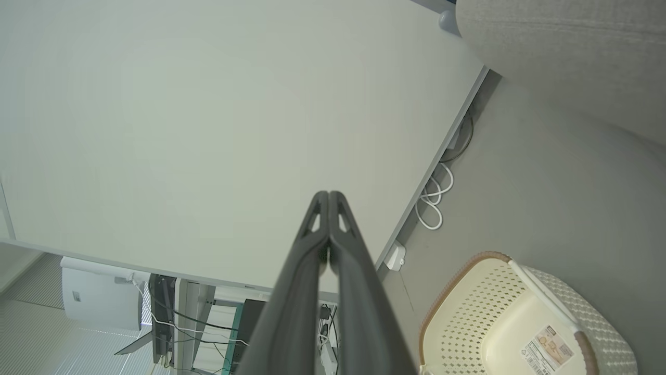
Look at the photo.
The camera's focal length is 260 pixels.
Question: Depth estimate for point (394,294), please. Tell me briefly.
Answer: Relative to the camera, point (394,294) sits at a depth of 0.894m.

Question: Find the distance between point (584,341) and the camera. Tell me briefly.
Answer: Point (584,341) sits 0.257m from the camera.

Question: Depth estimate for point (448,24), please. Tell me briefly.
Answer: From the viewpoint of this photo, point (448,24) is 0.567m away.

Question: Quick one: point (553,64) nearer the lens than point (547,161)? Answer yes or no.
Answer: yes

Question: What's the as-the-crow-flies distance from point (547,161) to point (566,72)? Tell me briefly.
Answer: A straight line from point (547,161) to point (566,72) would be 0.369m long.

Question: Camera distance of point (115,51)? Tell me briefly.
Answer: From where the picture was taken, point (115,51) is about 0.527m away.

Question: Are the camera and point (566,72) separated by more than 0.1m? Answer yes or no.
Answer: yes

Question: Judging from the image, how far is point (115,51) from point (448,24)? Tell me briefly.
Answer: In the real scene, point (115,51) and point (448,24) are separated by 0.739m, point to point.

